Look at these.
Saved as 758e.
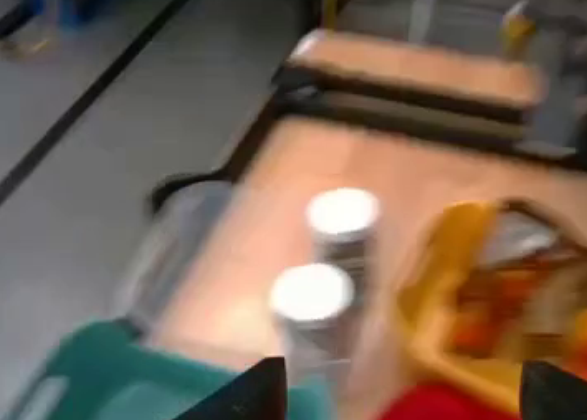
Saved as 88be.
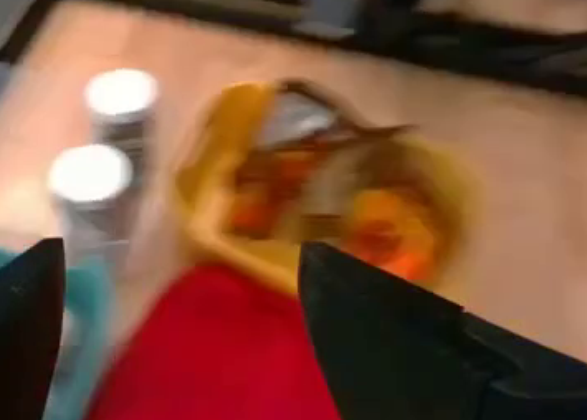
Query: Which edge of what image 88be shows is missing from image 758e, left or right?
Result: right
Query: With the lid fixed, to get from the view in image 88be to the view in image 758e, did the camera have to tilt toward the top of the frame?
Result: yes
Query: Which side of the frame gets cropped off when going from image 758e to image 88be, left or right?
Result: left
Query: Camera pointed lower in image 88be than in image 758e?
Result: yes
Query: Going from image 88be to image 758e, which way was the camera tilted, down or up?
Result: up
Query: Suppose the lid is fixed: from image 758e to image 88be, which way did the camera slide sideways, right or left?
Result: right
